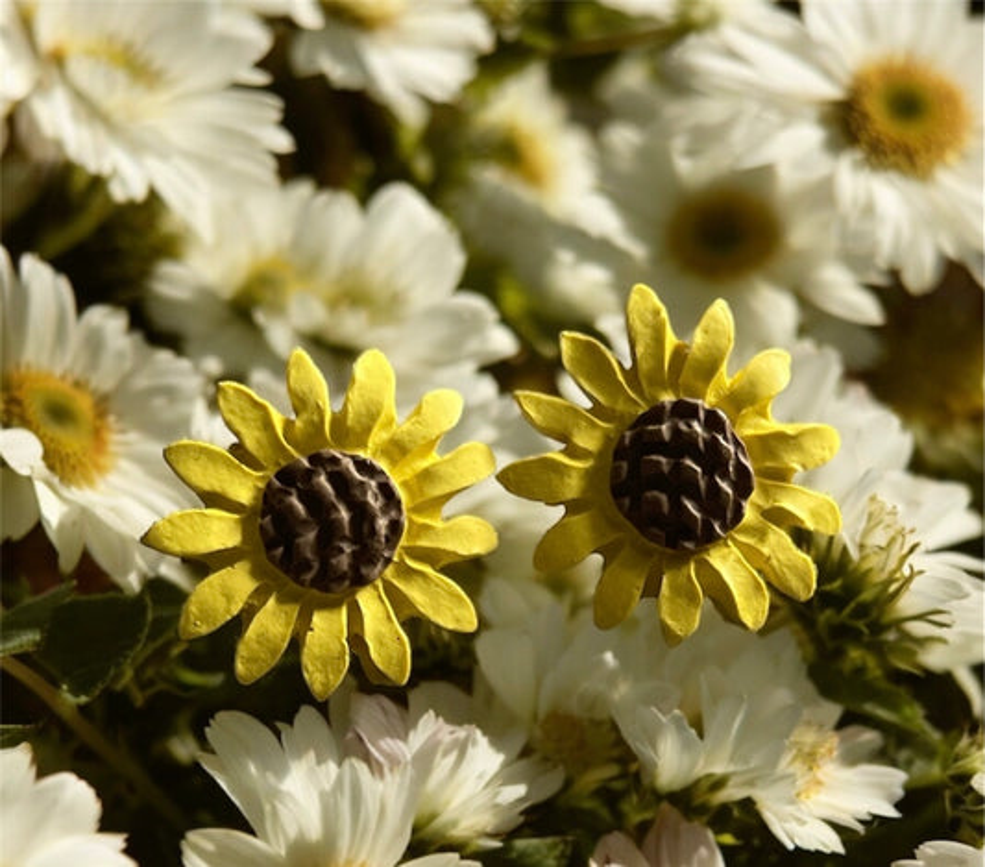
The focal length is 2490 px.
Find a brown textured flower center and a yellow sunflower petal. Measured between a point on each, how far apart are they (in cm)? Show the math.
Brown textured flower center: at (331, 520), depth ≈ 18.5 cm
Yellow sunflower petal: at (651, 341), depth ≈ 19.4 cm
Gap across the image ≈ 2.8 cm
Depth gap = 19.4 - 18.5 = 0.9 cm
Straight-line distance = sqrt(gap across the image^2 + depth gap^2) = sqrt(2.8^2 + 0.9^2) = 2.9 cm
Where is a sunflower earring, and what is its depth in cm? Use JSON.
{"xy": [677, 474], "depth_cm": 18.7}
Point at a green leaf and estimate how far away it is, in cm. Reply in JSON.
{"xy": [95, 640], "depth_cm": 20.1}
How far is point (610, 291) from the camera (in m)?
0.263
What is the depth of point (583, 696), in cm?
20.6
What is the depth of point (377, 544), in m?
0.187
